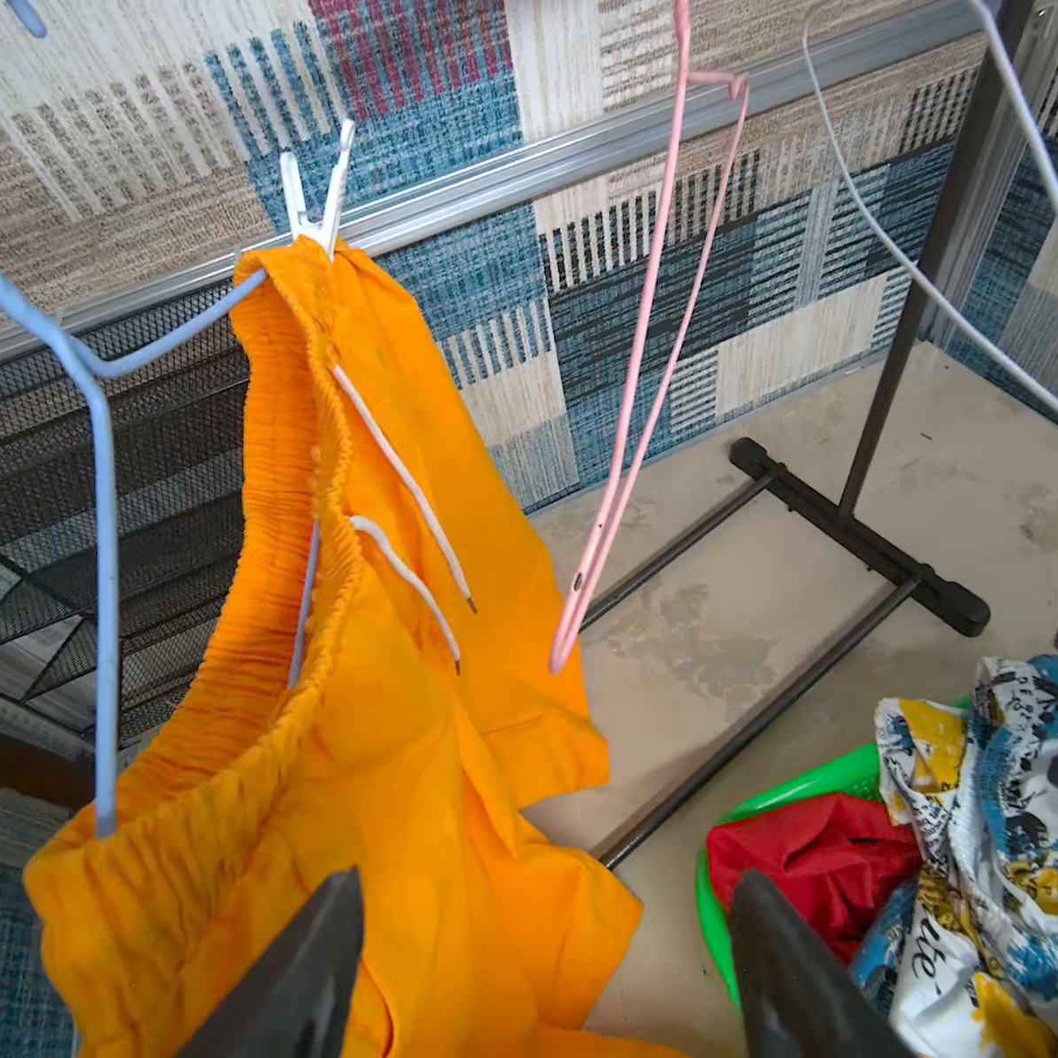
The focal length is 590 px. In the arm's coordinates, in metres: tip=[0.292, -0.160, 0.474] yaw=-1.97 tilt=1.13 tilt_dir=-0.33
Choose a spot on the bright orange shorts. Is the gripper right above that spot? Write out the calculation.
Bright orange shorts: at (375, 733)
Going straight down, the gripper lands at: (645, 971)
Error right in the picture ≈ -0.083 m
Error up in the picture ≈ 0.057 m
Picture right, in the arm's axes = (cos(yaw), sin(yaw)) = (cos(-1.97), sin(-1.97)) = (-0.389, -0.921)
Picture up, in the arm's axes = (-sin(yaw), cos(yaw)) = (0.921, -0.389)
Move = error right × picture right + error up × picture up = -0.083 × (-0.389, -0.921) + 0.057 × (0.921, -0.389) = (0.085, 0.054) m
New position = tip + move = (0.292, -0.160) + (0.085, 0.054) = (0.377, -0.106) m
Length of the move = √(0.085² + 0.054²) = 0.101 m
Lined up (within 0.02 m)? 0.101 ≥ 0.02, so no
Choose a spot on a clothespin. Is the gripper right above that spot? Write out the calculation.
Clothespin: at (313, 228)
Going straight down, the gripper lands at: (645, 971)
Error right in the picture ≈ -0.130 m
Error up in the picture ≈ 0.284 m
Picture right, in the arm's axes = (cos(yaw), sin(yaw)) = (cos(-1.97), sin(-1.97)) = (-0.389, -0.921)
Picture up, in the arm's axes = (-sin(yaw), cos(yaw)) = (0.921, -0.389)
Move = error right × picture right + error up × picture up = -0.130 × (-0.389, -0.921) + 0.284 × (0.921, -0.389) = (0.312, 0.009) m
New position = tip + move = (0.292, -0.160) + (0.312, 0.009) = (0.604, -0.151) m
Length of the move = √(0.312² + 0.009²) = 0.312 m
Lined up (within 0.02 m)? 0.312 ≥ 0.02, so no
